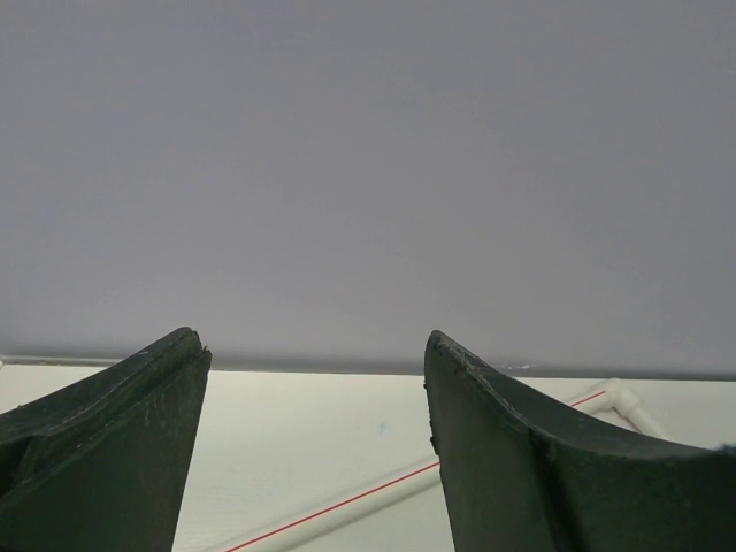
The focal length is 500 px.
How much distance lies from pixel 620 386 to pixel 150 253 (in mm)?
610

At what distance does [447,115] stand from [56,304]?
17.31 inches

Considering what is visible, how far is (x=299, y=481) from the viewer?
50.9 cm

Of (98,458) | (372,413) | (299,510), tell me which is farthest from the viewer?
(372,413)

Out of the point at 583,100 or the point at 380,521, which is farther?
the point at 380,521

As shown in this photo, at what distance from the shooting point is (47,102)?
371mm

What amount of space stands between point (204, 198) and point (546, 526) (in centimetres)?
43.7

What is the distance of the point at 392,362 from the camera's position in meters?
0.649

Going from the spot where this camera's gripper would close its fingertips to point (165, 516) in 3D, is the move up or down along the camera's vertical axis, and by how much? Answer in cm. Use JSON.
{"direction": "down", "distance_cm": 3.7}

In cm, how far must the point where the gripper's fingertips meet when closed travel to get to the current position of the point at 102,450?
7.4

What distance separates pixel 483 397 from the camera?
9.3 centimetres

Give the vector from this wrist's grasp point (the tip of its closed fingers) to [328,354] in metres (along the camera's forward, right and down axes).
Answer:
(0.472, -0.034, 0.080)

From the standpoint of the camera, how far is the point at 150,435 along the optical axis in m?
0.101

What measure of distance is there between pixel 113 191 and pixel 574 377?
63.5 cm

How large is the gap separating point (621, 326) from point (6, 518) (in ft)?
2.336

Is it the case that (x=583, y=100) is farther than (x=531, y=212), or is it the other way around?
(x=531, y=212)

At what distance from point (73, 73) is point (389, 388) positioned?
1.548ft

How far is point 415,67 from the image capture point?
40.0 centimetres

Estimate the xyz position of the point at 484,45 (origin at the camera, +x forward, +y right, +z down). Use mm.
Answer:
(398, 90, -180)

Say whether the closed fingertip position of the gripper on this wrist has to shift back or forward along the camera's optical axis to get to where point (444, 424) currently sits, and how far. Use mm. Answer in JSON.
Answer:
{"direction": "back", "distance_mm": 27}

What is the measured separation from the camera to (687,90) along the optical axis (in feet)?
1.486

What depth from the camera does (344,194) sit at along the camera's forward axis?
47.1 cm

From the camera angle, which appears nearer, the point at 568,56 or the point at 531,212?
the point at 568,56

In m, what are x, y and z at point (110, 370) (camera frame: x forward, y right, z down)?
(0.102, -0.055, 0.020)

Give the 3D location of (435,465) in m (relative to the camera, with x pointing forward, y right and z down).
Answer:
(0.551, 0.073, 0.207)

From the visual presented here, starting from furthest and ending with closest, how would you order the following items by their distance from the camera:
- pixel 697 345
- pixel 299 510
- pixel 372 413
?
pixel 697 345
pixel 372 413
pixel 299 510

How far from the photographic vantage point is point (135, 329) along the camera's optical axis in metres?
0.546
